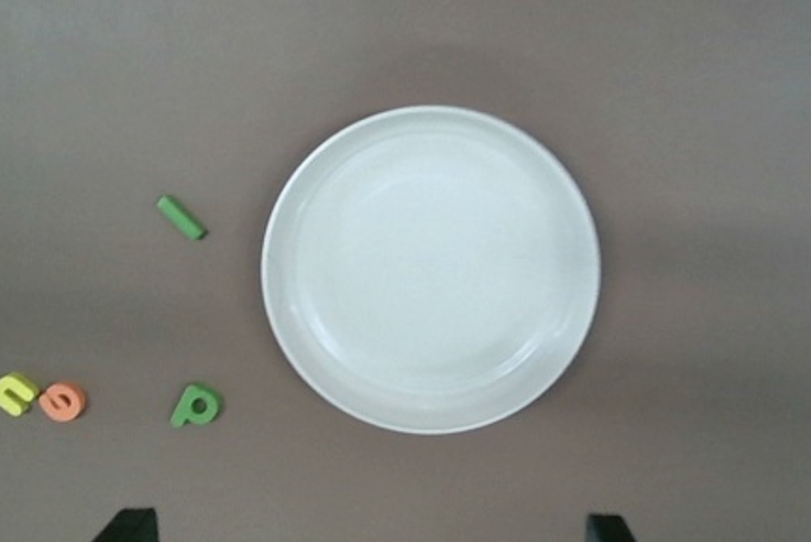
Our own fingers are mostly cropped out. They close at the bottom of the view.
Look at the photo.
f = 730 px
Current distance from fingertips to the plate at (431, 252)?
[1] 6.0 inches
[2] 11.4 inches
-> [2] 11.4 inches
